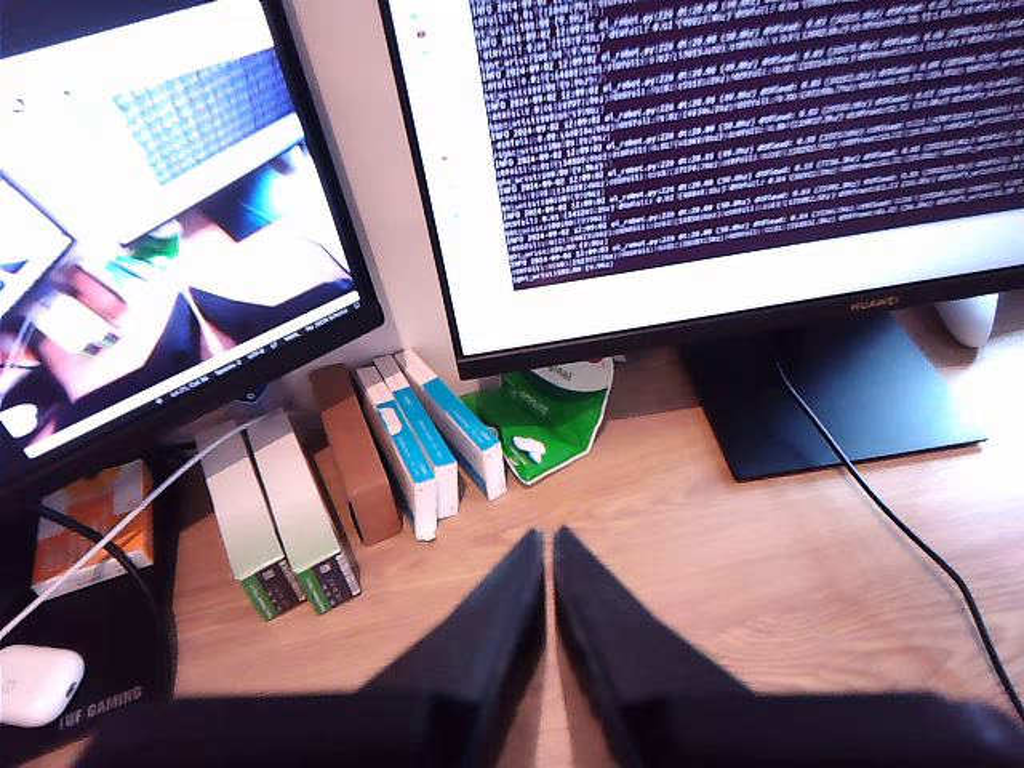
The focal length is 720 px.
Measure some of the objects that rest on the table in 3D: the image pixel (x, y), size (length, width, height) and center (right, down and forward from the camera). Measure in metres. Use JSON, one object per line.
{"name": "white and green box", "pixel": [324, 568], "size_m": [0.162, 0.036, 0.052], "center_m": [-0.154, 0.093, 0.533]}
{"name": "white and green box", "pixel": [413, 474], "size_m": [0.149, 0.027, 0.052], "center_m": [-0.088, 0.052, 0.566]}
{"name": "brown box", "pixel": [357, 464], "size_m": [0.155, 0.033, 0.054], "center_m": [-0.123, 0.053, 0.570]}
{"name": "white and green box", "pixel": [472, 442], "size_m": [0.137, 0.025, 0.050], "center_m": [-0.049, 0.036, 0.577]}
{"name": "white and green box", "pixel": [431, 442], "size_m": [0.154, 0.024, 0.051], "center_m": [-0.076, 0.037, 0.581]}

